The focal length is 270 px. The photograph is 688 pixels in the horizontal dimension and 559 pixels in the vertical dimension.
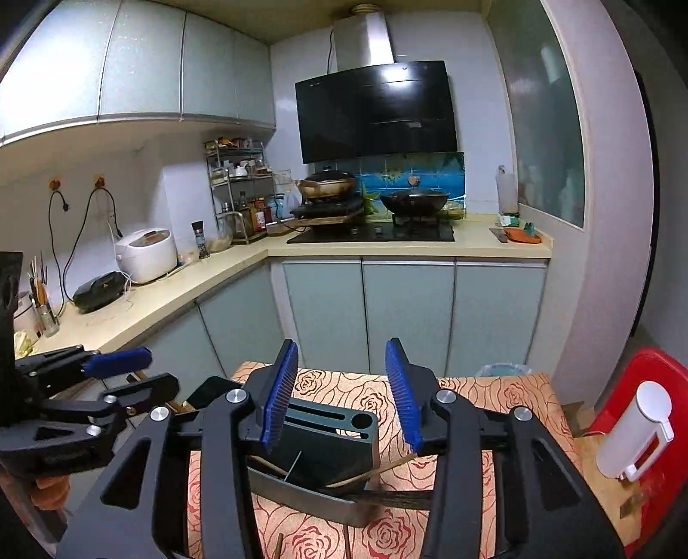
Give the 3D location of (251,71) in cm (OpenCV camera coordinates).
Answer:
(-54.6, -127.4, 115.0)

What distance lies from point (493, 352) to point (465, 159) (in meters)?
0.993

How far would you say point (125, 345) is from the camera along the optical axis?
20.91 inches

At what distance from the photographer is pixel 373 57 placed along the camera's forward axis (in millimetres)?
1054

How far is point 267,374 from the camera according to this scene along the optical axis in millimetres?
90

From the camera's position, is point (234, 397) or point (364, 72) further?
point (364, 72)

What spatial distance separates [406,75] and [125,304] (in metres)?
1.617

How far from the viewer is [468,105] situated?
1.075 meters

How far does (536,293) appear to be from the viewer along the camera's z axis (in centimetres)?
83.0

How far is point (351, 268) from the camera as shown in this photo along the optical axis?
106.6 cm

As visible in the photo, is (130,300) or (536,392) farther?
(130,300)

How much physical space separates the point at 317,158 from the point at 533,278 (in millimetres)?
1234

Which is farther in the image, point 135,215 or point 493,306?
point 135,215

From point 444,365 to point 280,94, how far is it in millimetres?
1840

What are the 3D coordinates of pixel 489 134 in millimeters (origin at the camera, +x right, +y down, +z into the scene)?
(798, -793, 1099)

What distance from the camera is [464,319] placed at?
98.0 centimetres

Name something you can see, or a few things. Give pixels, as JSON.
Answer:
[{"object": "white kettle", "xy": [637, 434]}, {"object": "red stool", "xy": [646, 366]}]

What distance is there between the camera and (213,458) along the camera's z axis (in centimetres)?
5.0
